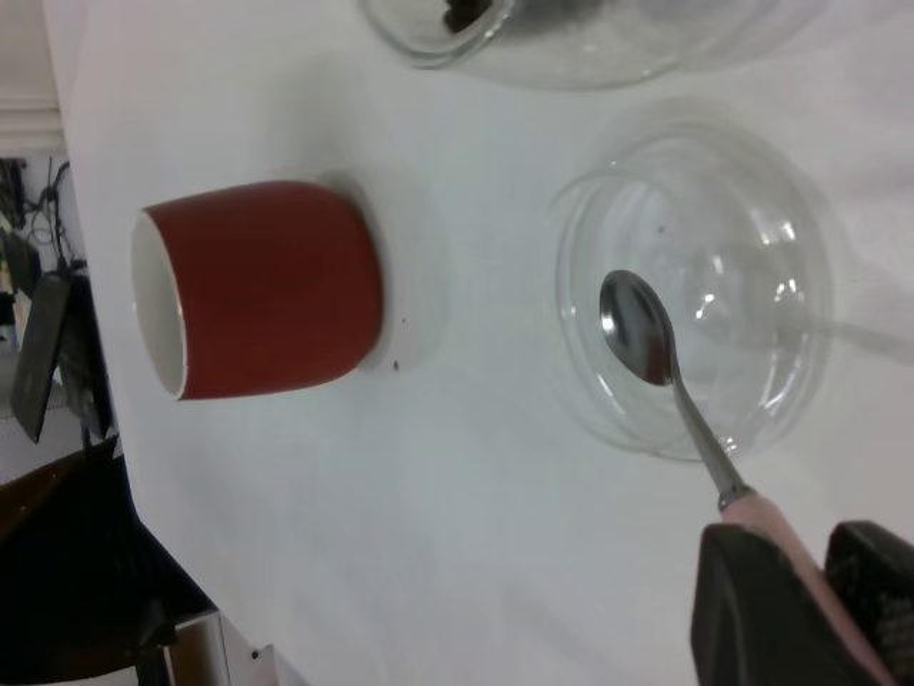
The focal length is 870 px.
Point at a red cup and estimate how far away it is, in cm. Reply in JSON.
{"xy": [259, 292], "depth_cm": 33.7}
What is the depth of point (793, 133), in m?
0.201
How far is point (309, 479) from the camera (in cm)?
50.8
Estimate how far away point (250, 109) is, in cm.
46.6
